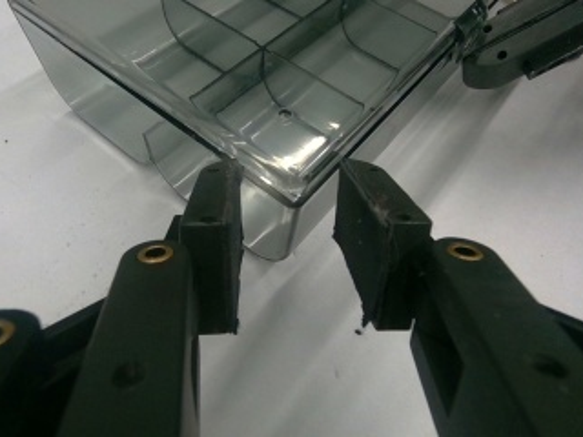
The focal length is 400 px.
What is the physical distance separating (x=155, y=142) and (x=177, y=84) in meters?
0.060

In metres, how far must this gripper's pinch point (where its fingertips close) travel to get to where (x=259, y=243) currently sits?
0.025

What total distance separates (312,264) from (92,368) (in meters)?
0.096

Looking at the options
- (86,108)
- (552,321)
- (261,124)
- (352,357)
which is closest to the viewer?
(552,321)

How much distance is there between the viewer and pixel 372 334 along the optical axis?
5.10 inches

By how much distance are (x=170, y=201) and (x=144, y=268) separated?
0.265 ft

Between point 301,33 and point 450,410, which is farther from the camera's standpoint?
point 301,33

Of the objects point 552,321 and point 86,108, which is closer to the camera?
point 552,321

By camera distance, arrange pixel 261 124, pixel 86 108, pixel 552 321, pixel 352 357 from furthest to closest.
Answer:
pixel 261 124 → pixel 86 108 → pixel 352 357 → pixel 552 321

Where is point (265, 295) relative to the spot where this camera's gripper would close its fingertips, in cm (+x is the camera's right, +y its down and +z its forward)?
(-0.7, 3.0, 2.3)

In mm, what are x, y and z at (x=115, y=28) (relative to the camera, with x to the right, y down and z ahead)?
(-73, -79, 160)

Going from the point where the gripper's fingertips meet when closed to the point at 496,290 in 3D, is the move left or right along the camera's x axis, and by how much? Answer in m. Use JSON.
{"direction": "right", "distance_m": 0.035}

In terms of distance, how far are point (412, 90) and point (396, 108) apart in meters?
0.010

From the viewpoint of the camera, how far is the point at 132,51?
6.80 inches

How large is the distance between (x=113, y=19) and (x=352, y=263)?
0.459ft

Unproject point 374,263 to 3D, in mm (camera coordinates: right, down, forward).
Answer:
(17, 9, 83)

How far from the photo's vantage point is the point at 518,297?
0.064m

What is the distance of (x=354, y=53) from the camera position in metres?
0.199

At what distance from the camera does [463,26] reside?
134mm

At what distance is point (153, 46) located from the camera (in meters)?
0.180

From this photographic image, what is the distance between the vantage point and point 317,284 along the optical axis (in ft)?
0.445

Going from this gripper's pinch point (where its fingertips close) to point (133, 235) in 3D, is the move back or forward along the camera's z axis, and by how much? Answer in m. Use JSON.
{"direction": "forward", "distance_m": 0.029}

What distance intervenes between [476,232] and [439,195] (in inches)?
0.77

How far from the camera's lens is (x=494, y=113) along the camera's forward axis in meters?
0.190

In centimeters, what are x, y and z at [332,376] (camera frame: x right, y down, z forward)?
(1.2, 4.8, 12.1)

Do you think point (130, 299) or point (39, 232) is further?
point (39, 232)

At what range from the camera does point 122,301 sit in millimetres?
61
